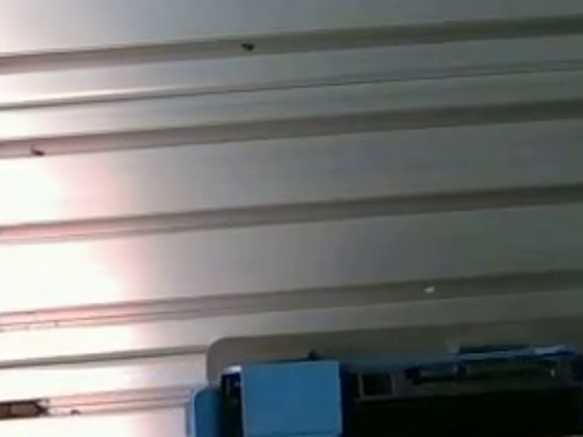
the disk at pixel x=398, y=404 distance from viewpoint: 21.6cm
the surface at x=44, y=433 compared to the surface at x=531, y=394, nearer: The surface at x=531, y=394
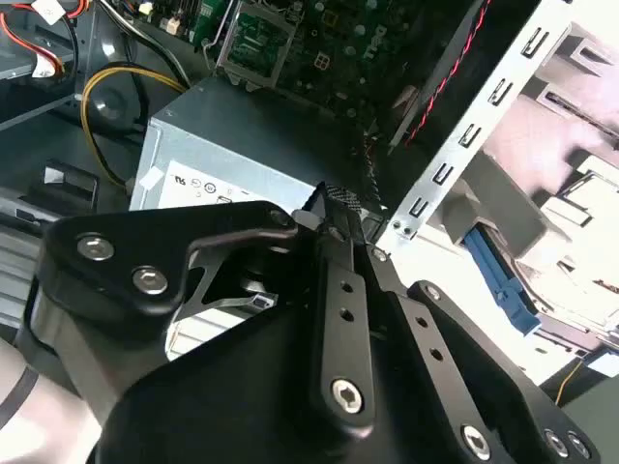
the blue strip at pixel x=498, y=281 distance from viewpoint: 30.0cm
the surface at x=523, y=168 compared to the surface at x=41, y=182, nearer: The surface at x=41, y=182
